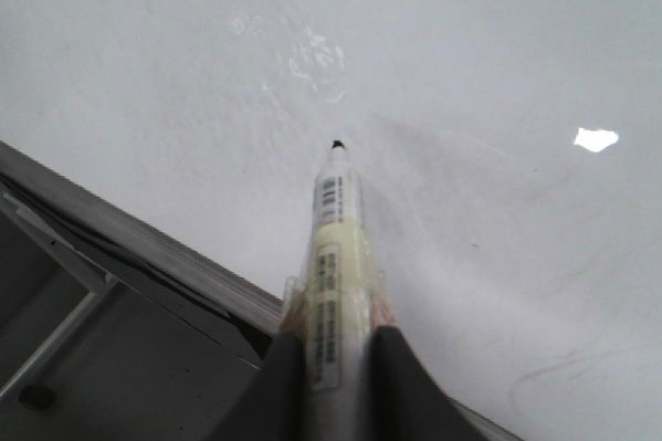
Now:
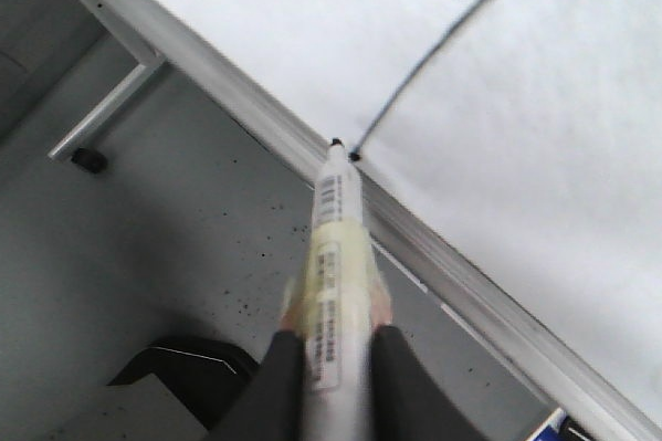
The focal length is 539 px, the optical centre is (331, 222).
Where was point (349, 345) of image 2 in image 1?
moved
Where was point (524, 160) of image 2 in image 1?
[381, 257]
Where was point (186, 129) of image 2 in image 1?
[136, 348]
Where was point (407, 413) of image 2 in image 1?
on the gripper
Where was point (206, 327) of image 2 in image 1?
out of view
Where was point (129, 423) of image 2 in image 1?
out of view
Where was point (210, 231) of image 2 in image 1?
out of view
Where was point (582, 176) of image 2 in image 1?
[418, 258]
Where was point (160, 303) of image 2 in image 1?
out of view
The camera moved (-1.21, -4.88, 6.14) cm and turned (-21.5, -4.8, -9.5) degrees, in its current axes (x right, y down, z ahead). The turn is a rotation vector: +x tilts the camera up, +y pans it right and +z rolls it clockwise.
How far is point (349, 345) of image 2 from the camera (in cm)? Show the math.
Match in image 1: it moved, so can't triangulate
Estimated depth ≈ 10.3 cm
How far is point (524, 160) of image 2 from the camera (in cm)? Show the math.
Match in image 1: (381, 257)
Lens distortion: small
With the camera's turn undone = (381, 257) rotated by (21.5, 4.8, 9.5) degrees = (441, 62)
Shift in y = 62 - 160 = -98 px
Pixels from centre = 62 - 222 = -160 px
Depth = (focal length · move down - pixels from centre · move ahead) / shift = (539 · (-4.88) - (-160) · 6.14) / (-98) = (-2630.32 - (-982.4)) / (-98) = -1647.92 / (-98) = 16.8 cm
